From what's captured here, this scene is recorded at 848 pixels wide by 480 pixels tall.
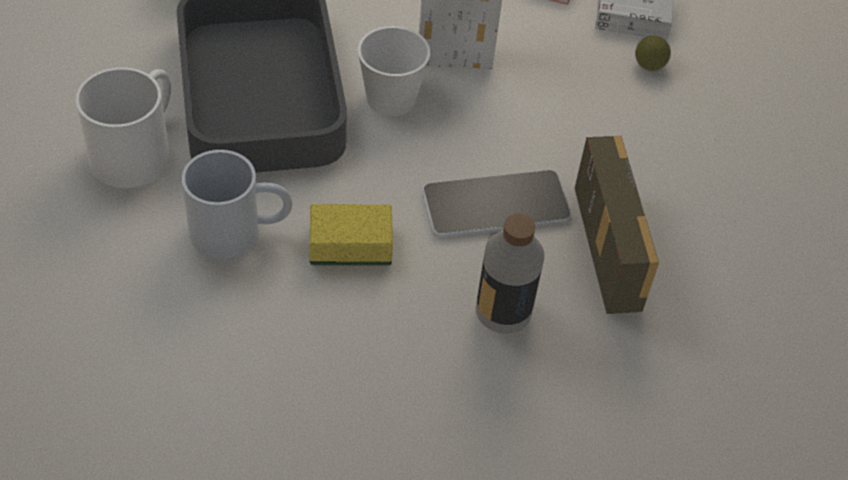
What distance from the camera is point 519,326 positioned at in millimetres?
1285

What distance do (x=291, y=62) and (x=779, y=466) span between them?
0.719 m

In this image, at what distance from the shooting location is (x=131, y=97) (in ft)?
4.550

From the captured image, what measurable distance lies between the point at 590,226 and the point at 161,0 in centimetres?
61.3

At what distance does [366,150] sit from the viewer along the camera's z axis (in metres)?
1.433

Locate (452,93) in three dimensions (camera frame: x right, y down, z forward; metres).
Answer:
(0.034, -0.173, 1.499)

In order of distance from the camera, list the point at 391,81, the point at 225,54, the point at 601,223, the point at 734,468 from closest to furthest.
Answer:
the point at 734,468
the point at 601,223
the point at 391,81
the point at 225,54

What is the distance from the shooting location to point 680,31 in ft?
5.227

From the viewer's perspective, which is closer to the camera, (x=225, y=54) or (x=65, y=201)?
(x=65, y=201)

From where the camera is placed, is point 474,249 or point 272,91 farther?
point 272,91

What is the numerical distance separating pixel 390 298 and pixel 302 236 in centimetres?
12.2

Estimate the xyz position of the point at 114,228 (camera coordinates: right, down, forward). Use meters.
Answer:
(-0.327, -0.012, 1.341)

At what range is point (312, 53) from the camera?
4.994 ft

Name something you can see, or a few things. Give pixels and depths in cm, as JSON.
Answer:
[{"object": "bin", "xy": [262, 81], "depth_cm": 148.7}, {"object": "sponge", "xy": [351, 234], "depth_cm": 131.0}]

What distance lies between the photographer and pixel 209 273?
131.2 centimetres

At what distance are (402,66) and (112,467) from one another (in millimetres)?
581

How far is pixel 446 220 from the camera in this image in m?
1.366

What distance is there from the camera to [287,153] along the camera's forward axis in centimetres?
138.7
